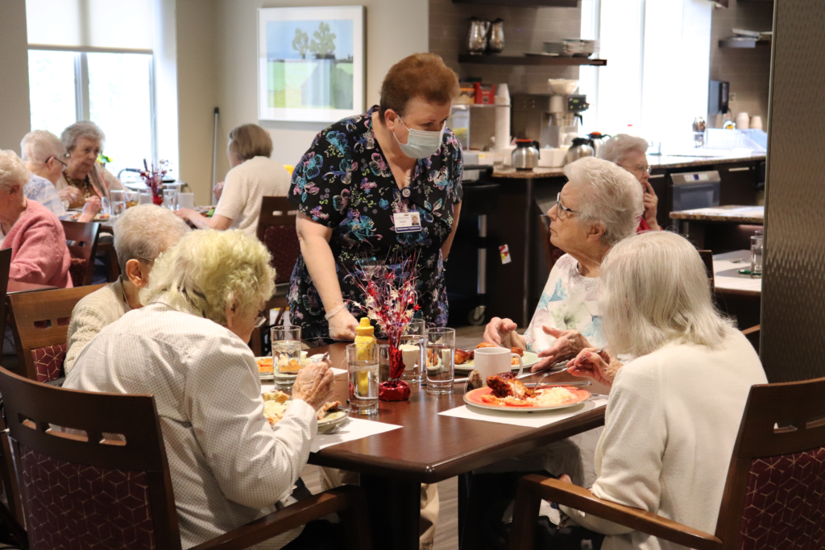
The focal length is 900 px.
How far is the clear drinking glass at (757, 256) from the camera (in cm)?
378.7
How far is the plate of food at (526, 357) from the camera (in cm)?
244.5
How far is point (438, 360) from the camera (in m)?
2.209
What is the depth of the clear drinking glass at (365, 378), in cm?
203.7
